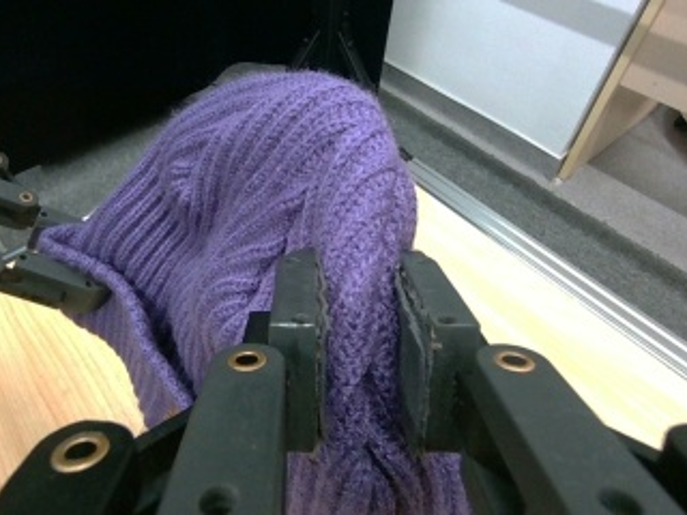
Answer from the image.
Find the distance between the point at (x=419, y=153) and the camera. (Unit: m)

1.50

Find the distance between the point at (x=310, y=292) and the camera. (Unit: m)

0.09

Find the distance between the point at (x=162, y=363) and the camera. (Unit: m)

0.18

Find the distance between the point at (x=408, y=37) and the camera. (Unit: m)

1.58

